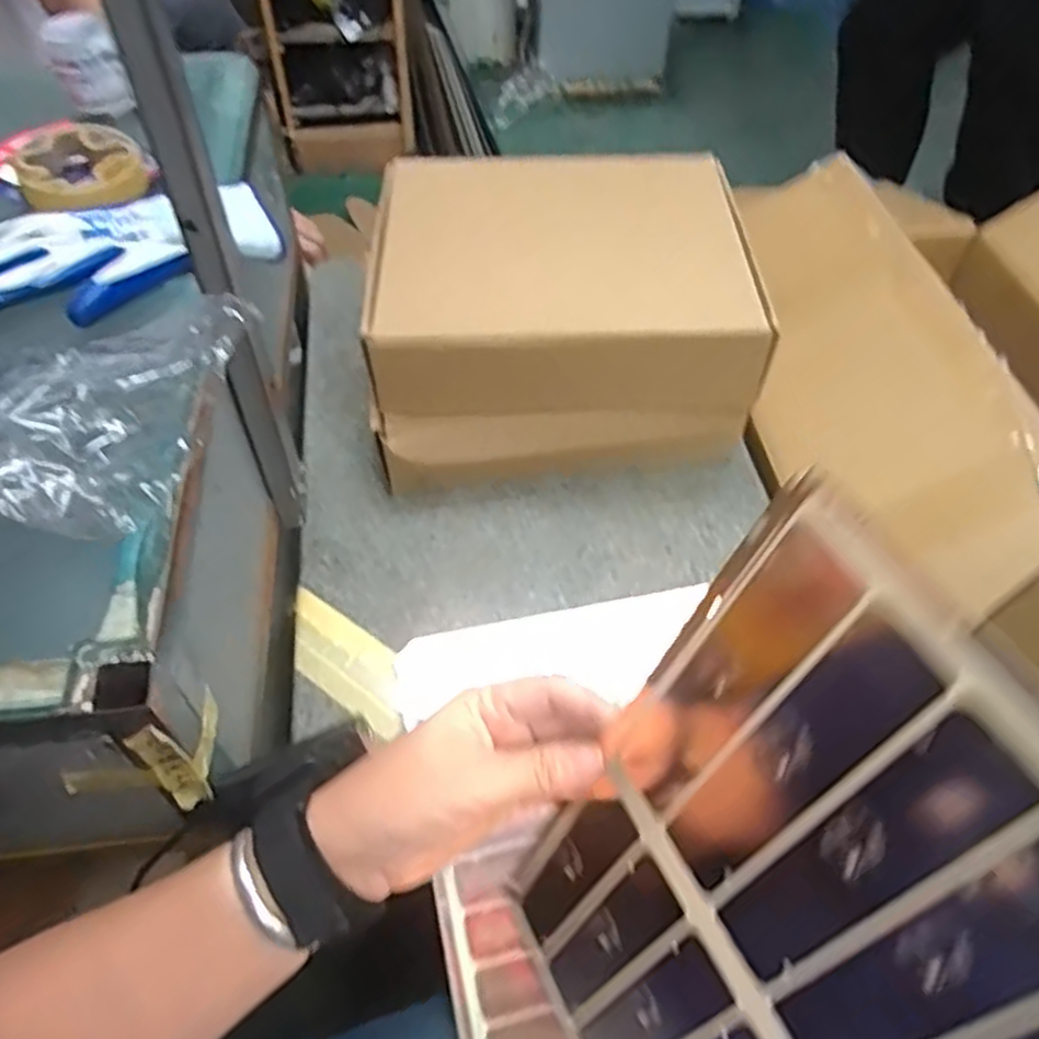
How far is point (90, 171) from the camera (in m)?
0.554
